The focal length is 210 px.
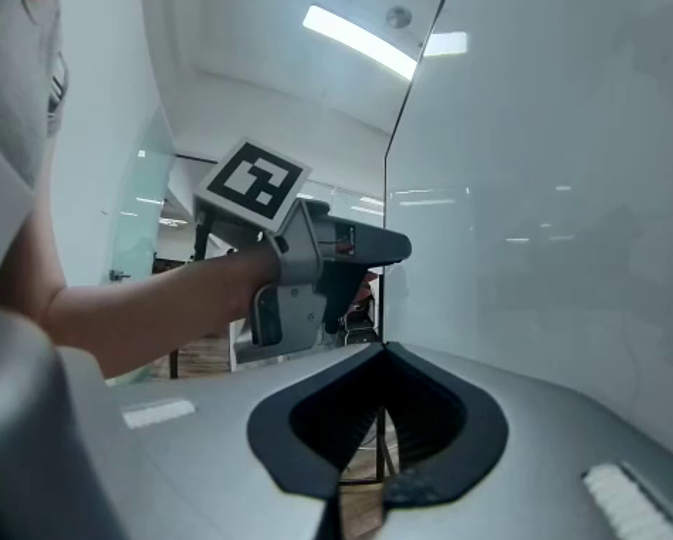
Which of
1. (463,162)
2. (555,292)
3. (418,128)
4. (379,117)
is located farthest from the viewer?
(379,117)

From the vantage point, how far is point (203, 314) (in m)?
0.158

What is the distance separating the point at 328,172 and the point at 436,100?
2633 mm

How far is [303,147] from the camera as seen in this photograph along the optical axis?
2.595 meters

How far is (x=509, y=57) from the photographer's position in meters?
0.115

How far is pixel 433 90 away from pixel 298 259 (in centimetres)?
46.6

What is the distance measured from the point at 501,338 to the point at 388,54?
1983 mm

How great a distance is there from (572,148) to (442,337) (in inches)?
12.87

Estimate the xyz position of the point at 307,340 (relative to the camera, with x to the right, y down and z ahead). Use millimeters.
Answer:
(-23, 54, 166)

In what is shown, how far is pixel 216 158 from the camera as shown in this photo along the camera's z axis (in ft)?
7.677

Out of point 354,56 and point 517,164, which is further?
point 354,56

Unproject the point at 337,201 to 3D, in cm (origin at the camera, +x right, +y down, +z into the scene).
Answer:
(-0.9, -92.9, 283.0)

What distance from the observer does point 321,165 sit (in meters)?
2.704

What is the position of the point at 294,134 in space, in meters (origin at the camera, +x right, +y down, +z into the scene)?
(-0.623, -1.758, 2.535)

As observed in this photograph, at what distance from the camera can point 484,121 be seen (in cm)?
18.6

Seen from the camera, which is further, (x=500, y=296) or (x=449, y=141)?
(x=449, y=141)

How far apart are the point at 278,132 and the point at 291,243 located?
3004mm

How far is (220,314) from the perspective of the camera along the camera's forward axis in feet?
0.538

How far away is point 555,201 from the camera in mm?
109

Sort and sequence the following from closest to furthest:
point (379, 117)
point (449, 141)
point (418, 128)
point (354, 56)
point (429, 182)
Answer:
point (449, 141), point (429, 182), point (418, 128), point (354, 56), point (379, 117)

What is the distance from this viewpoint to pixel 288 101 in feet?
7.909

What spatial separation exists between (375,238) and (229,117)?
3.148 meters

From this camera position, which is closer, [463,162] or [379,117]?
[463,162]
